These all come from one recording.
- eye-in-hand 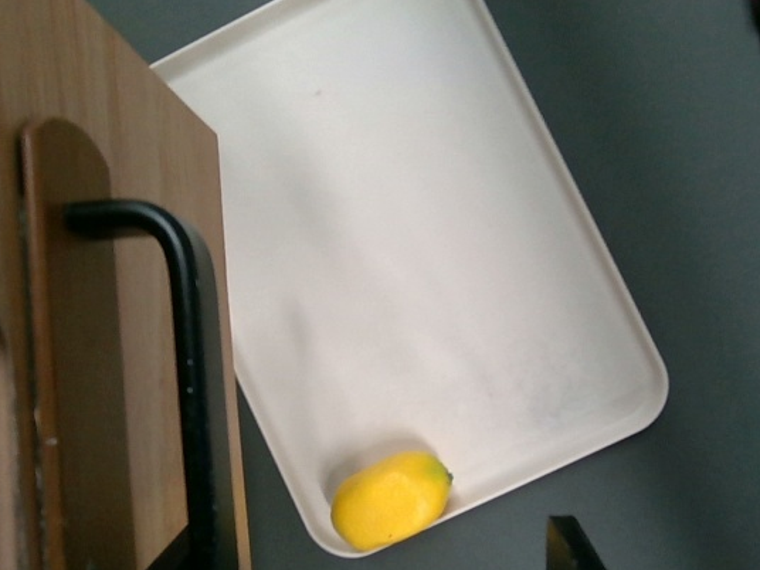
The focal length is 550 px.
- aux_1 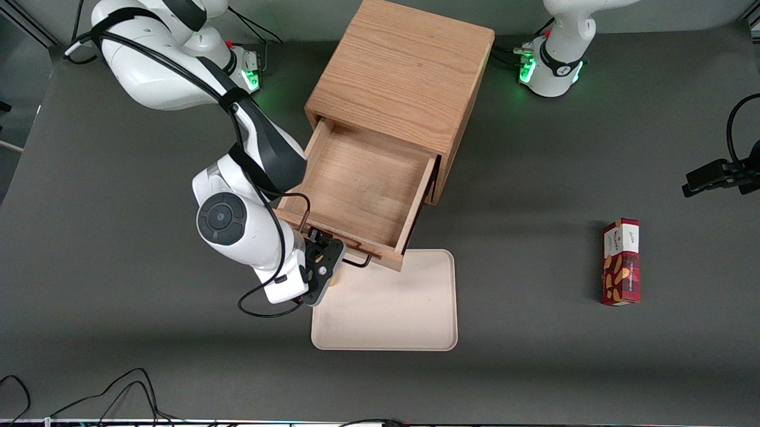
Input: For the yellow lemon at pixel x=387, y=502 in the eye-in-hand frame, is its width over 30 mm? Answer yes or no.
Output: yes
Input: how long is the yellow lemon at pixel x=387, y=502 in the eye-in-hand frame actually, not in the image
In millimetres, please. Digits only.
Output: 83
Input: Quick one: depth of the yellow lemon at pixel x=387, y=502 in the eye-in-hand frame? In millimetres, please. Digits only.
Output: 344
